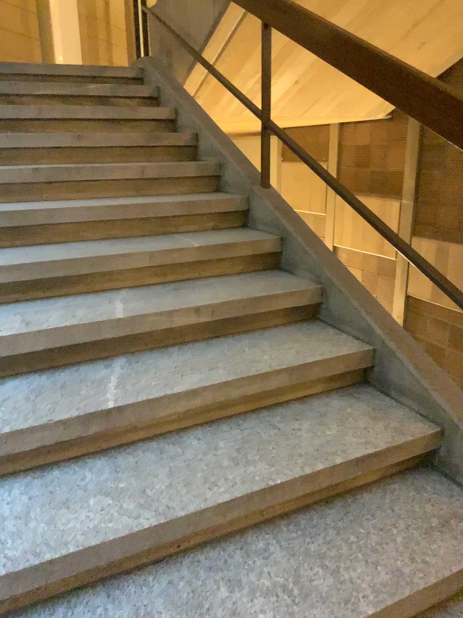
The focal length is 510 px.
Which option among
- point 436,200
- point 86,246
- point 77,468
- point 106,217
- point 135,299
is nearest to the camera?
point 77,468

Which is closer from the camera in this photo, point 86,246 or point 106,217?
point 86,246

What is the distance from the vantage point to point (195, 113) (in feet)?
10.2

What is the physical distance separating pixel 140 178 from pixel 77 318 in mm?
1156

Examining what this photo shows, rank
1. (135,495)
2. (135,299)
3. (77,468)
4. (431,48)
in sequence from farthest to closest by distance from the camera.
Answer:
(431,48) > (135,299) > (77,468) > (135,495)

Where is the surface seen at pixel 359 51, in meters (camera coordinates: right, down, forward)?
(0.44, -0.86, 1.75)

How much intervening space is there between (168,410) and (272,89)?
121 inches

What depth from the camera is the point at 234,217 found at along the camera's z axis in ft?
8.40

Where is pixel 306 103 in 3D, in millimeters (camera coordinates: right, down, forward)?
(628, -1642, 4250)

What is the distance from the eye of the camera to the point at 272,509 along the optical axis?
1417 millimetres

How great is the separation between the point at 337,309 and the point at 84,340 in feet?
3.15

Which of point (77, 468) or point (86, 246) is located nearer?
point (77, 468)

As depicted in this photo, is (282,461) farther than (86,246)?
No

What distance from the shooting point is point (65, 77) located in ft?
10.8

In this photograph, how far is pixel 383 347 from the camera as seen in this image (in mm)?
1810

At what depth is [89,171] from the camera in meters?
2.55

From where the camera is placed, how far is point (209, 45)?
3.31 m

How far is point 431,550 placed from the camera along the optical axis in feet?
4.34

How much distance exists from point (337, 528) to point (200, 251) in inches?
47.4

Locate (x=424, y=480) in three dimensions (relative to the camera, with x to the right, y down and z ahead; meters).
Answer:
(0.61, 0.56, 1.60)

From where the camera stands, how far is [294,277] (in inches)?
86.7

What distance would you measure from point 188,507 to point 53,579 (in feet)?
1.10

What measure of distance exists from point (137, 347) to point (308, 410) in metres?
0.63
